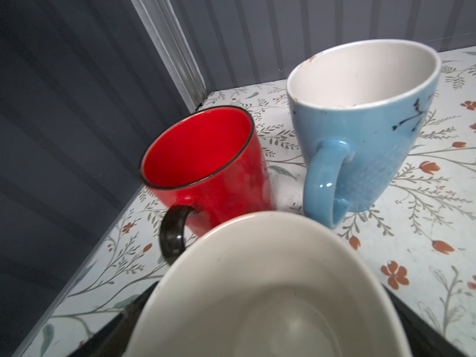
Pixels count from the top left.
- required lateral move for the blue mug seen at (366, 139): right
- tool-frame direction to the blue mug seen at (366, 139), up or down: up
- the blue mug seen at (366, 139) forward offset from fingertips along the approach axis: 4 cm
